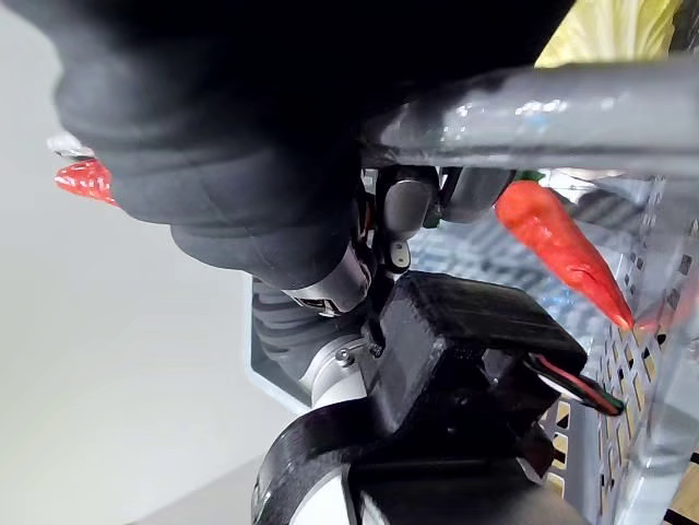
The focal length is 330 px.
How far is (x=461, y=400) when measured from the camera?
10.1cm

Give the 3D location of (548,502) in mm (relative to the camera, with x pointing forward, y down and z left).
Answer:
(92, 64, -59)

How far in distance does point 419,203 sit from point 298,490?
0.307 feet

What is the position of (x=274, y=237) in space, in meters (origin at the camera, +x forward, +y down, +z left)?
(0.072, -0.008, 0.014)

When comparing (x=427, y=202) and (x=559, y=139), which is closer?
(x=559, y=139)

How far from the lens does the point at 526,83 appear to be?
0.173 feet

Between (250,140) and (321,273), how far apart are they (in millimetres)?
44

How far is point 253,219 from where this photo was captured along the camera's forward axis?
0.214 ft

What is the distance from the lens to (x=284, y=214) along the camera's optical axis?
0.219 feet

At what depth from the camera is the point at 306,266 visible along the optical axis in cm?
8.3

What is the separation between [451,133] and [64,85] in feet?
0.201

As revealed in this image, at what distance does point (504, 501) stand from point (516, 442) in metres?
0.027

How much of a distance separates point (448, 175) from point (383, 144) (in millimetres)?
38

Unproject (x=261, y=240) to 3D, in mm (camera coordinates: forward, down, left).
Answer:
(72, -8, 17)

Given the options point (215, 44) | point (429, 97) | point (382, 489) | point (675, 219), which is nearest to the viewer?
point (215, 44)

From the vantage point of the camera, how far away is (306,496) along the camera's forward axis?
97 millimetres

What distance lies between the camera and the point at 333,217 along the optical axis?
75 mm

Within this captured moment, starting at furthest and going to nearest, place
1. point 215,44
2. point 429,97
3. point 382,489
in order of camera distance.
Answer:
point 382,489, point 429,97, point 215,44

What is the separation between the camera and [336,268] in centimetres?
9.4

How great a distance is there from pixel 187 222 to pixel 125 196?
11 millimetres

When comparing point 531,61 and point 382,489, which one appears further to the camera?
point 382,489

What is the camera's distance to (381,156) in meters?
0.074

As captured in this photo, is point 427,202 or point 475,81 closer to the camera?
point 475,81
